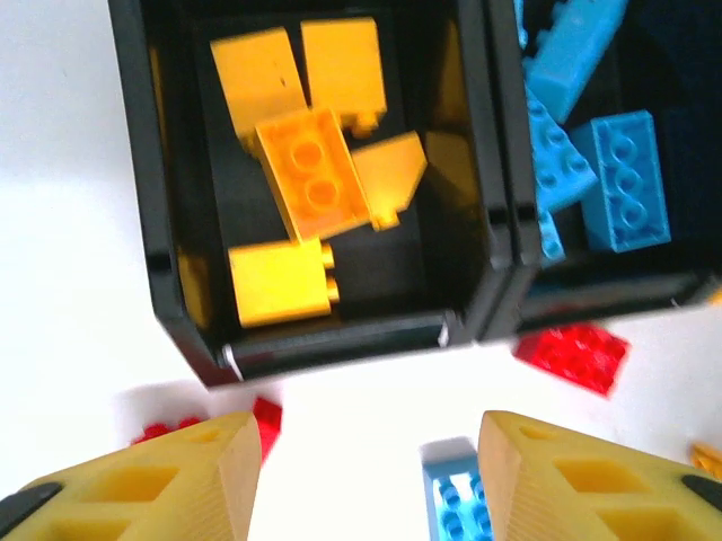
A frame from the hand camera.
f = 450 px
Prompt: Would a hand coming straight in from the left edge of the frame pass the blue lego at (625,207)'s horizontal position before reaching the yellow lego at (344,72)'s? Format: JSON
Response: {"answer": "no"}

Prompt: Shifting the gripper to the camera's left: is that moving closer to the blue lego at (625,207)? Format: JSON
Response: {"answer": "no"}

Prompt: Dragging the red lego at (580,354) to the right in the image: toward the centre or away from the centre? Format: JSON
Response: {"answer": "away from the centre"}

Prompt: If a printed copy of the photo were rotated by 180 degrees once, where would the red lego at (580,354) be, right or left? Format: JSON
Response: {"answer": "left"}

